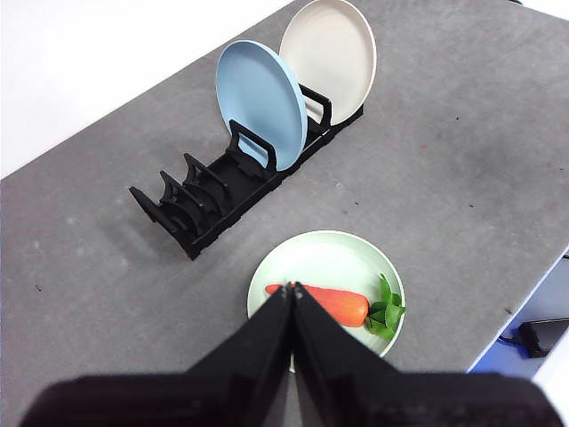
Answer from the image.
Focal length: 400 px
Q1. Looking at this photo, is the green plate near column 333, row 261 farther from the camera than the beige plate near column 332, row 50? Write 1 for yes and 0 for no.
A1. 0

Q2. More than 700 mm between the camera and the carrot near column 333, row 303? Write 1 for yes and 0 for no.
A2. 0

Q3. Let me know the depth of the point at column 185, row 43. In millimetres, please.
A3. 861 mm

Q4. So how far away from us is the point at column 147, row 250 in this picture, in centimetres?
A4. 62.3 cm

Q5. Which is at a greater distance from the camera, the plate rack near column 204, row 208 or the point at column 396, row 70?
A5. The point at column 396, row 70

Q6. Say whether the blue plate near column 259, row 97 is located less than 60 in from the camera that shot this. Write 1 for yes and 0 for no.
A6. 1

